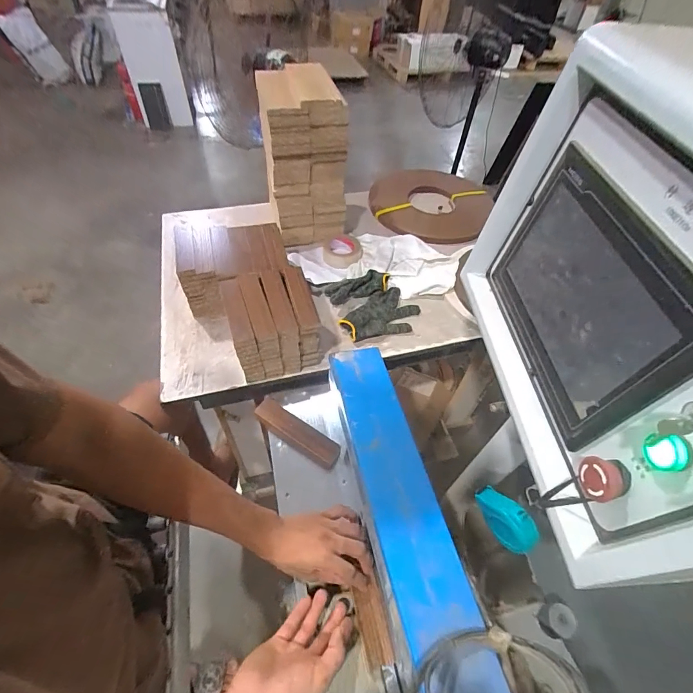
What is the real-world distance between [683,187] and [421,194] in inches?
44.86

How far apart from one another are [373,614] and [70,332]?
241.5cm

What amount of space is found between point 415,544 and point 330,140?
0.873 metres

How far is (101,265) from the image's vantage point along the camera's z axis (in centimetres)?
215.3

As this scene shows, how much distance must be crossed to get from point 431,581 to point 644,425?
33.4 cm

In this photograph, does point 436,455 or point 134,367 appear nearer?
point 436,455

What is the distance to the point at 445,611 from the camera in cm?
47.1

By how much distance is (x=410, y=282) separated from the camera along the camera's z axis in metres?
1.026

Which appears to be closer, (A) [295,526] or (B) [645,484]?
(B) [645,484]

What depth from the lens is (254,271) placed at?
2.588 ft

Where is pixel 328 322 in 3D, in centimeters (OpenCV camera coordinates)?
(-4.6, -6.0, 93.4)

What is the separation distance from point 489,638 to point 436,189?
1255 mm

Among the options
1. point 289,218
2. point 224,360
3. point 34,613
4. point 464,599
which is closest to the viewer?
point 34,613

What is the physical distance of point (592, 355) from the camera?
369 millimetres

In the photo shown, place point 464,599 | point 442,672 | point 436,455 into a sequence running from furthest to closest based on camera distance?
point 436,455 > point 464,599 > point 442,672

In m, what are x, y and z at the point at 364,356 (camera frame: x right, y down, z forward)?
(0.035, 0.019, 0.724)

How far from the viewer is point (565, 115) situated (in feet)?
1.343

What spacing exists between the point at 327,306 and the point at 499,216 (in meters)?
0.506

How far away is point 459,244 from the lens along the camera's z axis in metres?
1.142

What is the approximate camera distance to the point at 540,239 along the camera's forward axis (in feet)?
1.515

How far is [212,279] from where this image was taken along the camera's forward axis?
80.4cm

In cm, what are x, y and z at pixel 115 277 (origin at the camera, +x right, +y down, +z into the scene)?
(-130.6, -38.8, 213.0)
